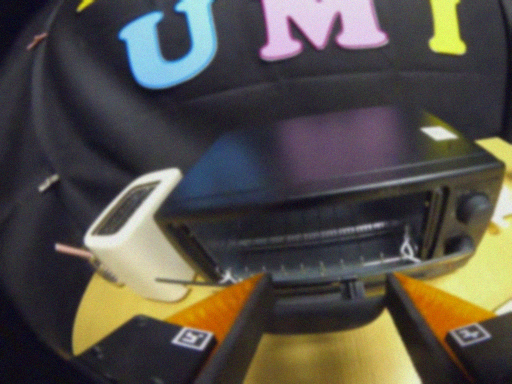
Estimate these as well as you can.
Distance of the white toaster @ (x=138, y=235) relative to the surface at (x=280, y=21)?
61.8 cm.

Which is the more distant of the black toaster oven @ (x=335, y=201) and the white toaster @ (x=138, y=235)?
The white toaster.

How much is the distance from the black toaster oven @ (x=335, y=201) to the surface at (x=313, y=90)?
53.4 cm.

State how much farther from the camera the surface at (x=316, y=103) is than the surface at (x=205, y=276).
34.1 cm.

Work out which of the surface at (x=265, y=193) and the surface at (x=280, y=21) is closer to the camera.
The surface at (x=265, y=193).

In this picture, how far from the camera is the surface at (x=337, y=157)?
19.9 cm.

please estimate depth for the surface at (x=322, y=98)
59.3 cm.

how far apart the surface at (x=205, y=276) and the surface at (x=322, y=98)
56.7 cm.

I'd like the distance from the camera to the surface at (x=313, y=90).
58.2 cm.

